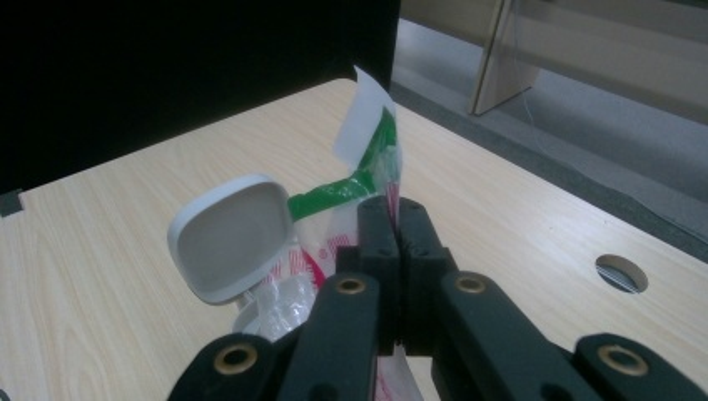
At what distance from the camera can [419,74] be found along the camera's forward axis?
6.771ft

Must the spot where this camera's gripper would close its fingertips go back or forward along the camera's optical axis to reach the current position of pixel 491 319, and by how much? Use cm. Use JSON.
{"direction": "back", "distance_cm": 5.3}

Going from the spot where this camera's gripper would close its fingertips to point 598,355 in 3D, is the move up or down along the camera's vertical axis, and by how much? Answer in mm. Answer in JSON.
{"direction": "down", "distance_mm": 17}

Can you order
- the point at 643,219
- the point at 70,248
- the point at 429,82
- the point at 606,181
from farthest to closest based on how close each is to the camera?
the point at 429,82
the point at 606,181
the point at 643,219
the point at 70,248

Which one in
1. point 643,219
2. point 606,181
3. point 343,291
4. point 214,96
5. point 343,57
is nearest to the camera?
point 343,291

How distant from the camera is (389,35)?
1319 mm

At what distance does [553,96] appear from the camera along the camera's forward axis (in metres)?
1.914

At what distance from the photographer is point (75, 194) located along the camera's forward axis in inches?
17.67

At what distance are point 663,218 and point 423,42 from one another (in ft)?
5.578

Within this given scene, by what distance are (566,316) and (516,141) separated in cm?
141.8

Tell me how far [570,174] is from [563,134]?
293mm

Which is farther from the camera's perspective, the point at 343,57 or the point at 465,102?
the point at 465,102

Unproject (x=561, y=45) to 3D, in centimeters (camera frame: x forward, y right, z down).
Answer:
(138.8, 80.4, -59.4)

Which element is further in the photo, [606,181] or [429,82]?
[429,82]

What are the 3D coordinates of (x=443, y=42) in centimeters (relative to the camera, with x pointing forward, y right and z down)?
(240.8, 60.0, -104.9)

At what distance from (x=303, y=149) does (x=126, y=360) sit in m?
0.327

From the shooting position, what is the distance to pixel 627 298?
0.357 metres

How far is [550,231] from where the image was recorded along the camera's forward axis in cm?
42.0

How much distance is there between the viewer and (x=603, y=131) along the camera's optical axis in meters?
1.682

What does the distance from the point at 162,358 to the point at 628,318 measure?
0.425m

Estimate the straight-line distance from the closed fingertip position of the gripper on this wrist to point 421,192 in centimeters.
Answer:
36.1

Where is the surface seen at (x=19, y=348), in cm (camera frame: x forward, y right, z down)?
(31.1, -28.7, 12.7)

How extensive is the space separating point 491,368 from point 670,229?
5.338ft

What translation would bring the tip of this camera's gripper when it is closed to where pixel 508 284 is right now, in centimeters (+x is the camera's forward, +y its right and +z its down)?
(25.3, 14.8, 7.9)

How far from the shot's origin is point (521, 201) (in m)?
0.457

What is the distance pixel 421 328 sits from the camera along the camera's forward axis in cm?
7.8
